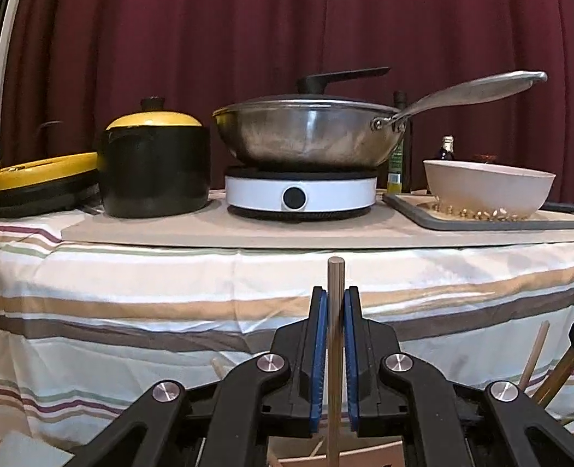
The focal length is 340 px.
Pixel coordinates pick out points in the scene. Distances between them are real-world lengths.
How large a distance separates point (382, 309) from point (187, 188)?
377 mm

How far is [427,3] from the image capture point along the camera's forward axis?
2.363ft

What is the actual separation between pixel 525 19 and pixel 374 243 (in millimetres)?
865

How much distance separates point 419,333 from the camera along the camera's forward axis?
1.164 feet

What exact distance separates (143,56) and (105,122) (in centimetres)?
20.6

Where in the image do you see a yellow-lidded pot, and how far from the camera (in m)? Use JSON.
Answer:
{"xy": [153, 168], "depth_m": 0.508}

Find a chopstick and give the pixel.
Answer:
(336,326)

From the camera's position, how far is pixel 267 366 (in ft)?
0.266

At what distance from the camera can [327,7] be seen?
2.377ft

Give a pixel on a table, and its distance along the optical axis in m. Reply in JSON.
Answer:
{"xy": [172, 299], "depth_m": 0.367}

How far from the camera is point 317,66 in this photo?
2.594 feet

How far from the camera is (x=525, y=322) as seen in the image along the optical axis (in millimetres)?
352

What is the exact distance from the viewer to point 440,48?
75.9cm

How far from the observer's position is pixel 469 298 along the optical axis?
1.133 feet

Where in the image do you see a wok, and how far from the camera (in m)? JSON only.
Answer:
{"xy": [308, 135], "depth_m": 0.425}

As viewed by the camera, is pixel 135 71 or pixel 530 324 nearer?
pixel 530 324

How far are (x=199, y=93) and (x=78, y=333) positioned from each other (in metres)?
0.679

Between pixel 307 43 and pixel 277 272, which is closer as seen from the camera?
pixel 277 272

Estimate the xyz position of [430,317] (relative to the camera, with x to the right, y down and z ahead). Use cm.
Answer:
(16.0, 9.8, 35.0)

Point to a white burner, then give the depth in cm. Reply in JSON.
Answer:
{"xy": [300, 192], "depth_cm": 44.2}

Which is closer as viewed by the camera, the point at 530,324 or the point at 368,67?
the point at 530,324

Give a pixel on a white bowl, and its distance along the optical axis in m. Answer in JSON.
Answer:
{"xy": [489, 190], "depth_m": 0.409}

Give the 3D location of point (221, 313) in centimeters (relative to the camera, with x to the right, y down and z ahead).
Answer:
(-7.4, 8.7, 36.1)
